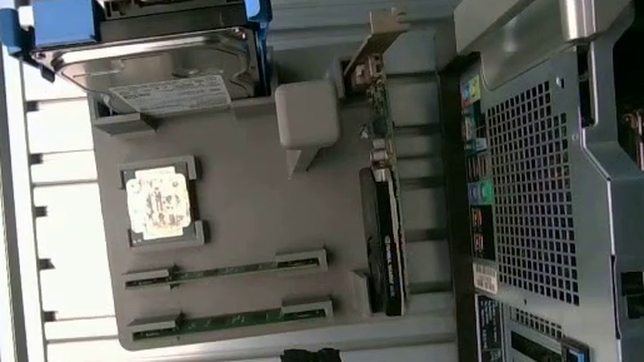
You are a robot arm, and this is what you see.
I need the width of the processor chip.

1.7 inches

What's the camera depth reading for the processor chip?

13.8 inches

